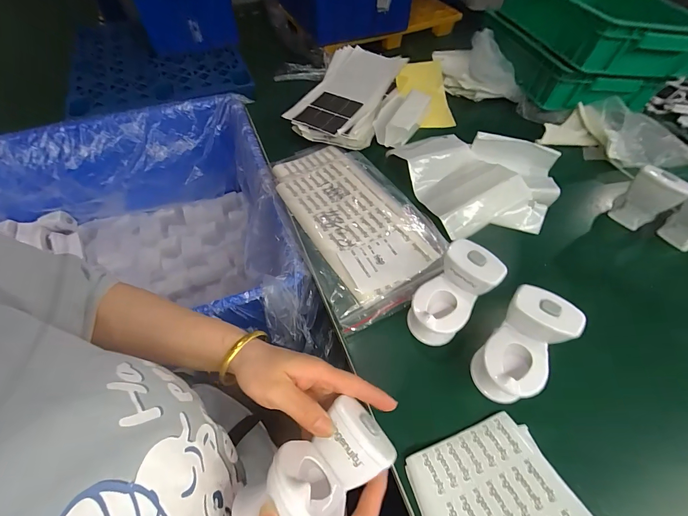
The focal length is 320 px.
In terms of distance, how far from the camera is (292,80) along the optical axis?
2055 mm

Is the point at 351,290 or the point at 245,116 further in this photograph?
the point at 245,116

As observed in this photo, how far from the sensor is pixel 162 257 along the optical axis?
2.658 ft

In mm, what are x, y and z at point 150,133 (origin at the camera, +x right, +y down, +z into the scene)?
(-419, -270, 700)

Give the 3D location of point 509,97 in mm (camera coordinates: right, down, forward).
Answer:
(344, -333, 670)

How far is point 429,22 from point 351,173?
1.887m

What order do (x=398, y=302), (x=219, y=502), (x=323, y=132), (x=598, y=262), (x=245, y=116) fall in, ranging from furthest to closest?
(x=245, y=116), (x=323, y=132), (x=598, y=262), (x=398, y=302), (x=219, y=502)

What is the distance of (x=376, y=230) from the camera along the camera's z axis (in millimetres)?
487

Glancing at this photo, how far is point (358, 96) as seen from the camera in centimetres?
62.4

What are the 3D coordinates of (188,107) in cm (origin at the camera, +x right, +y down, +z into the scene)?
(-34.2, -33.2, 71.1)

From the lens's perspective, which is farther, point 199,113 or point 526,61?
point 199,113

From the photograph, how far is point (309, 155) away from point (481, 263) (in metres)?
0.369

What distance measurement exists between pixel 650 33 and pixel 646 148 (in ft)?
0.607

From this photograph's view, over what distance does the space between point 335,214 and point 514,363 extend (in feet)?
1.012

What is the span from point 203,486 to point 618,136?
0.789 m

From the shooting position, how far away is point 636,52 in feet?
1.701

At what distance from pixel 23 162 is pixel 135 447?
0.777 meters

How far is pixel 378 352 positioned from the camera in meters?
0.393

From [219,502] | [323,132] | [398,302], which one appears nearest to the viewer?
[219,502]

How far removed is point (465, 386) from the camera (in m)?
0.375

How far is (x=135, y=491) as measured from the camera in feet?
0.623

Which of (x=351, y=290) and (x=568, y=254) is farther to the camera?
(x=568, y=254)

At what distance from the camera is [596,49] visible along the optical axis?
50.9 cm
